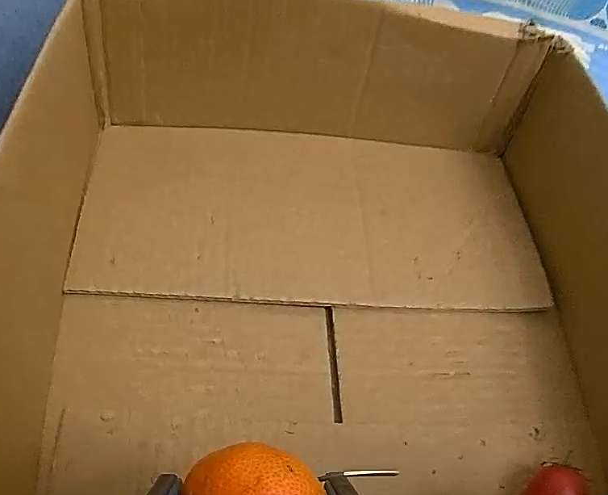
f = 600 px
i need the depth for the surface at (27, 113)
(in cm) Around 22.9 cm.
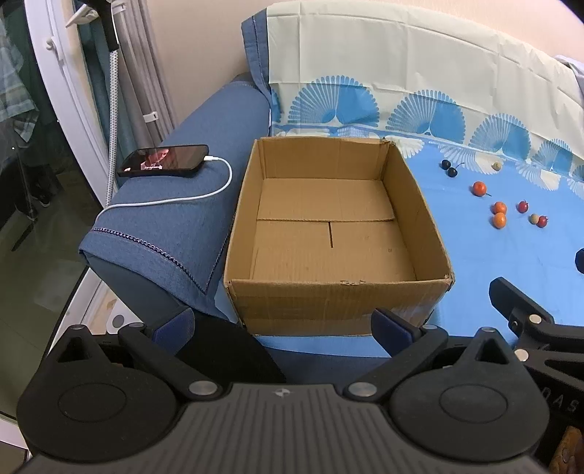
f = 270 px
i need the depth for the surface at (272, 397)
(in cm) Around 5.7 cm.
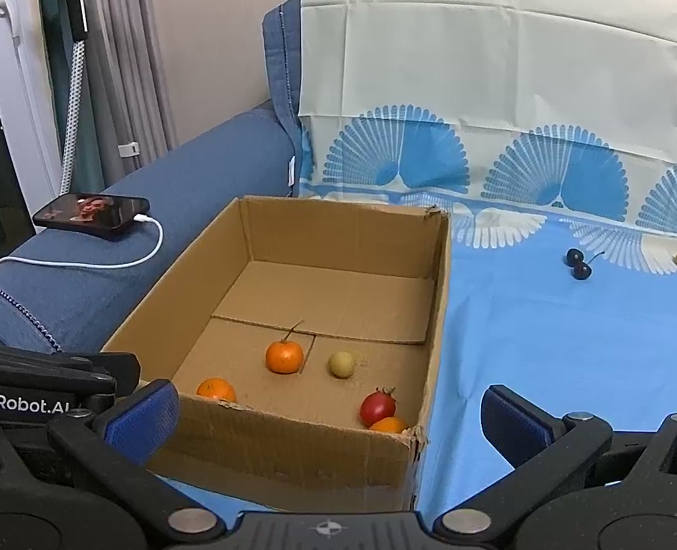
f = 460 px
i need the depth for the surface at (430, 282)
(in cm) Around 60.5 cm.
